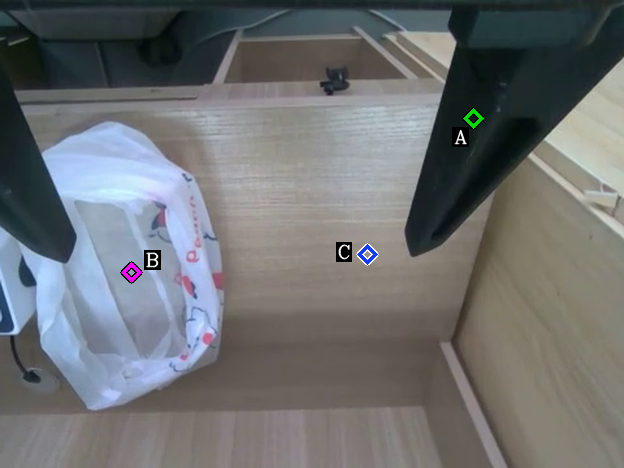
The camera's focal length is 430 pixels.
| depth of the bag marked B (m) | 0.506 |
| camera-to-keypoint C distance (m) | 0.513 |
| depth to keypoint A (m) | 0.087 |
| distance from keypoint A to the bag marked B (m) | 0.491 |
